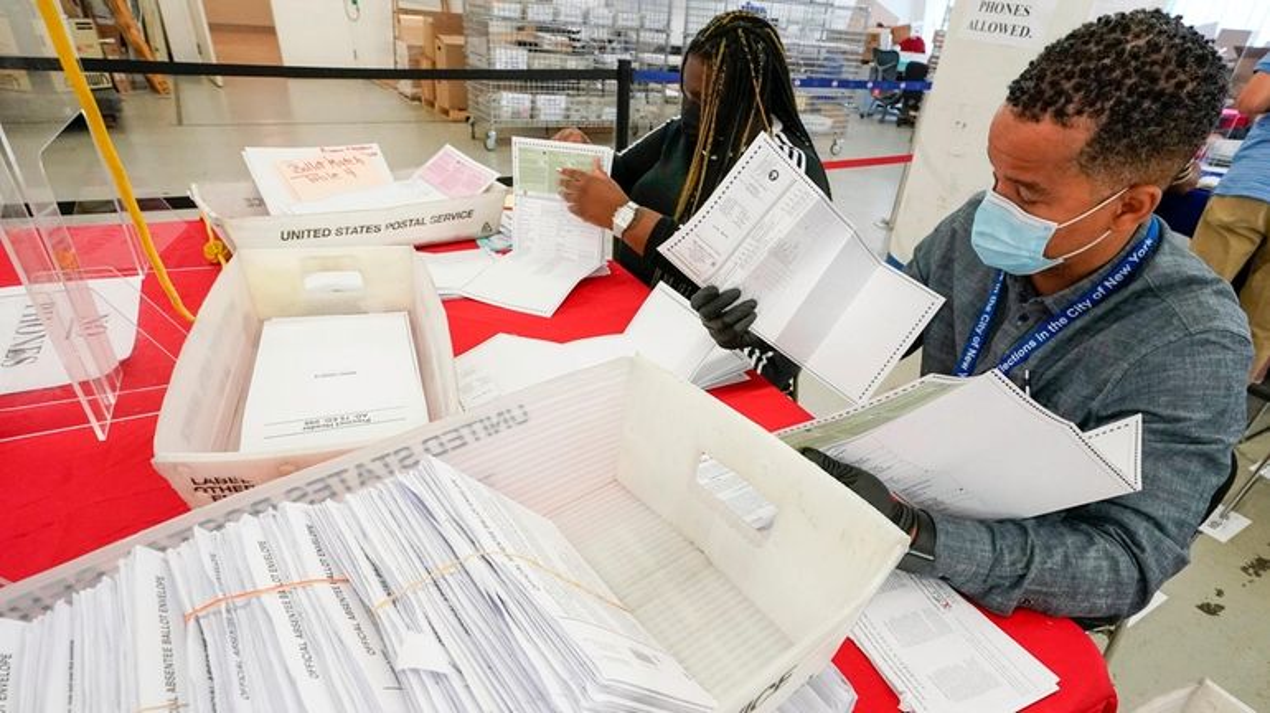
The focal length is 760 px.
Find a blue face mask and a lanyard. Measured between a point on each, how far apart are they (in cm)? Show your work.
Blue face mask: at (1021, 235), depth ≈ 66.7 cm
Lanyard: at (1063, 316), depth ≈ 67.6 cm
Gap across the image ≈ 8.2 cm
Depth gap = 67.6 - 66.7 = 0.9 cm
Total distance = √(gap across the image² + depth gap²) = √(8.2² + 0.9²) = 8.2 cm
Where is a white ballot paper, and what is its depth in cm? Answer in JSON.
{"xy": [978, 448], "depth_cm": 54.2}
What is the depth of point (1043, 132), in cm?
61.0
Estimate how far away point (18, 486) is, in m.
0.599
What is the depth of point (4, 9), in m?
0.650
